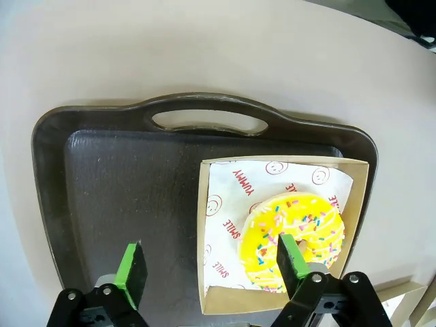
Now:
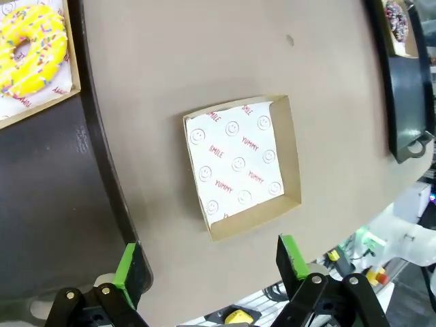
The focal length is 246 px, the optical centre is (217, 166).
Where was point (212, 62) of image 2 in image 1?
[403, 256]
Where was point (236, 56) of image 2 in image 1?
[417, 251]
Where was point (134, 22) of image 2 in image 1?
[379, 219]
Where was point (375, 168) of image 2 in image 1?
out of view
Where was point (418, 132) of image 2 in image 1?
out of view
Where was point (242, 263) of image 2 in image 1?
out of view
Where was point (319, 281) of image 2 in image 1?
on the gripper
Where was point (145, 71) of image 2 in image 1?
[364, 262]
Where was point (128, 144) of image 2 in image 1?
hidden
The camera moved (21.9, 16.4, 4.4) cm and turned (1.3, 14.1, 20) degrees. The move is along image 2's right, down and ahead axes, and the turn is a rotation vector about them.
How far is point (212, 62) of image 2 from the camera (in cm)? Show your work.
Match in image 1: (403, 256)
Lens distortion: too large to triangulate
Estimated depth: about 26.3 cm
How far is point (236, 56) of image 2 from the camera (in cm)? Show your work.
Match in image 1: (417, 251)
Lens distortion: too large to triangulate
Estimated depth: about 27.2 cm
